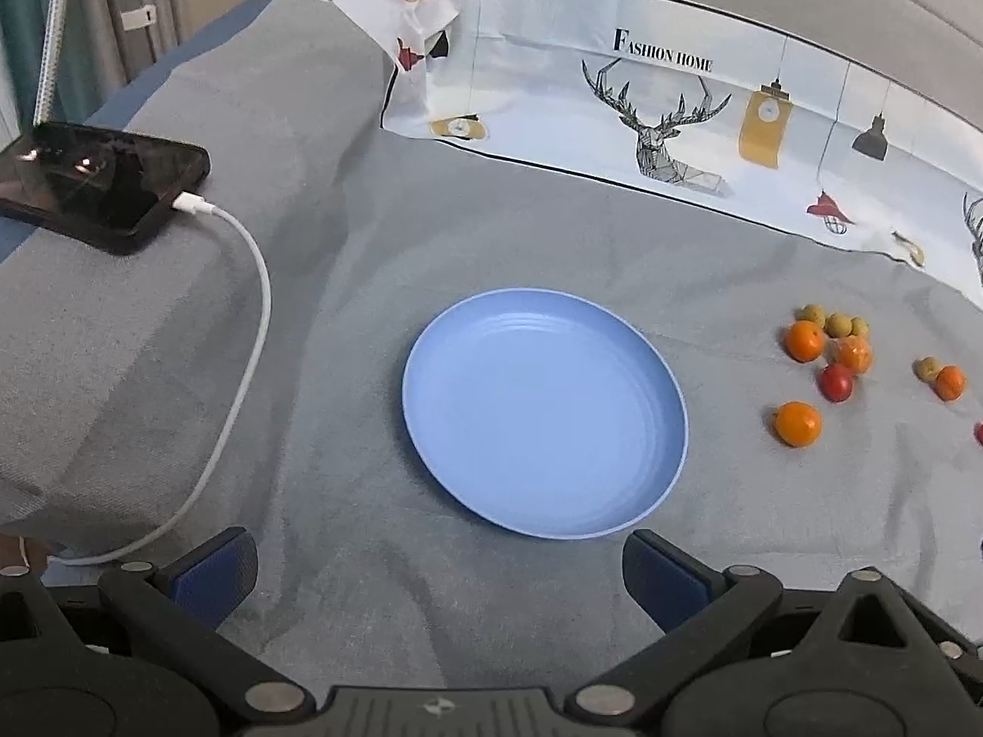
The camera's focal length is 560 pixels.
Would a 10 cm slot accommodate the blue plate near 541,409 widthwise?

no

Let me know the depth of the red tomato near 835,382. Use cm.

41

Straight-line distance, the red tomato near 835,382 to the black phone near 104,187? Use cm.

56

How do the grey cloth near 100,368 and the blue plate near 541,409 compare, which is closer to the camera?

grey cloth

